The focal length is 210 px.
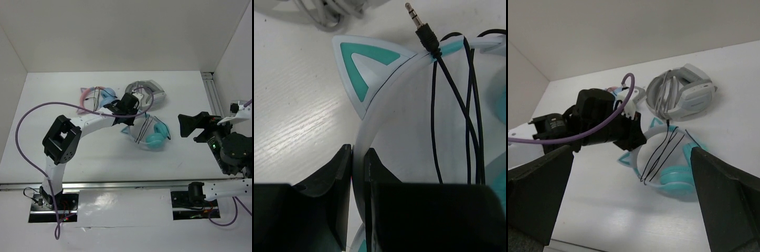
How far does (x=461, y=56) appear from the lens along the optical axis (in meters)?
0.197

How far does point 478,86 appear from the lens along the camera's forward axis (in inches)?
8.00

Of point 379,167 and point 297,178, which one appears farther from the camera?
point 297,178

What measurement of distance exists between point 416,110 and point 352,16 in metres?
0.103

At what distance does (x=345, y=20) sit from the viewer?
7.13 inches

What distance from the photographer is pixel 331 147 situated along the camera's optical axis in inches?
7.78

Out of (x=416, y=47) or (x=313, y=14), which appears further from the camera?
(x=416, y=47)

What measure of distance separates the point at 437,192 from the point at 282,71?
187 mm

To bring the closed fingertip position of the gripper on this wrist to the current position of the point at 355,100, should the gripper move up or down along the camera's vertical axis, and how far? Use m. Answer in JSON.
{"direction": "up", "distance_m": 0.034}

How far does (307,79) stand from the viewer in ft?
0.609

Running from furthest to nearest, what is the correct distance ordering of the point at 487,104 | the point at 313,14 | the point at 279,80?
1. the point at 487,104
2. the point at 279,80
3. the point at 313,14

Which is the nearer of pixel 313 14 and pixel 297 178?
pixel 313 14

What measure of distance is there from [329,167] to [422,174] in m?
0.134

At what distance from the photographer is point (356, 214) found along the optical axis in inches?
8.33

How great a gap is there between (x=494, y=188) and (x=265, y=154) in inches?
8.17

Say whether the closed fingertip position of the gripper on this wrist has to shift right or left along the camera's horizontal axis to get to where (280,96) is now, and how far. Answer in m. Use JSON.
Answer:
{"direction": "left", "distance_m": 0.077}

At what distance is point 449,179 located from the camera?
21.6cm

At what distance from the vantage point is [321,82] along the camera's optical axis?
18.7 cm

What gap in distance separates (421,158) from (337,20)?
0.149m

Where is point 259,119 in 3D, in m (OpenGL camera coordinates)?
(-0.114, 0.006, -0.186)

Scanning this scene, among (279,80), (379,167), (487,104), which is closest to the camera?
(379,167)

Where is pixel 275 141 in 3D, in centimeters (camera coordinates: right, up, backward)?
(-10.0, -1.5, -19.1)

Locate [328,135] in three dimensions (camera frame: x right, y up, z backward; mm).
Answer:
(-49, -9, -196)

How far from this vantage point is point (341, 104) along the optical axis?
19.2 cm

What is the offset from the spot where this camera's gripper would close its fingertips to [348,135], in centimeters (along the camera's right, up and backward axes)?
(-1.5, 0.9, -4.9)

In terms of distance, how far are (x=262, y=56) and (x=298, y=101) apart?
1.99 inches

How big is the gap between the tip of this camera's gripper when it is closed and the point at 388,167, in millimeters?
67
